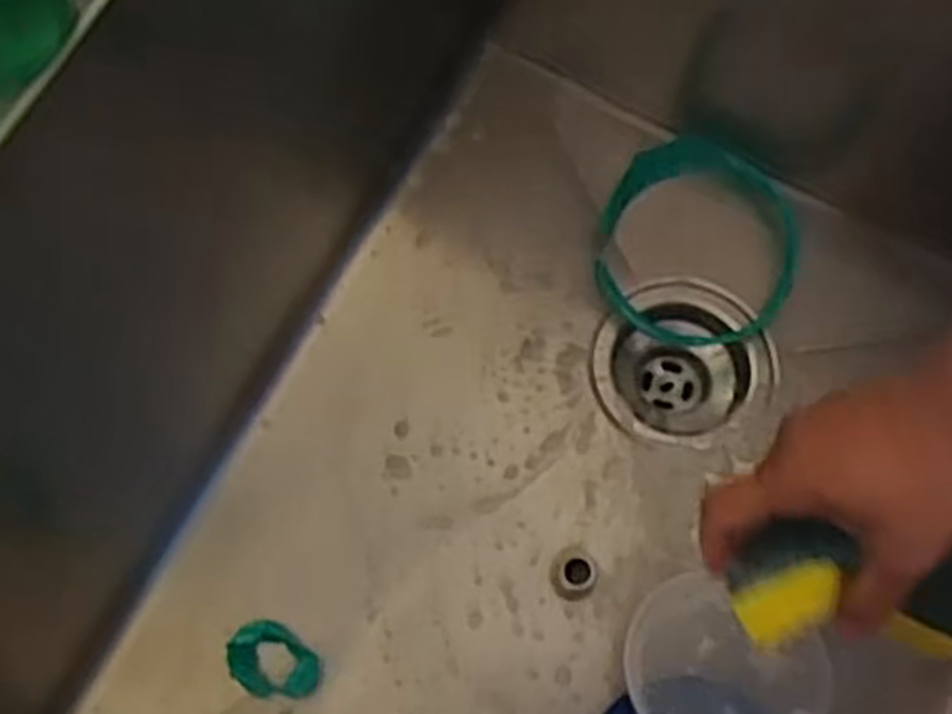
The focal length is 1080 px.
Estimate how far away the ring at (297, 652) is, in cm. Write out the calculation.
Edges: (225, 661), (322, 661)
Physical size: about 5.6 cm
Size in pixels = 322 - 225 = 97 px
Depth = focal length * physical size / size in pixels = 1080 * 5.6 / 97 = 62.4 cm
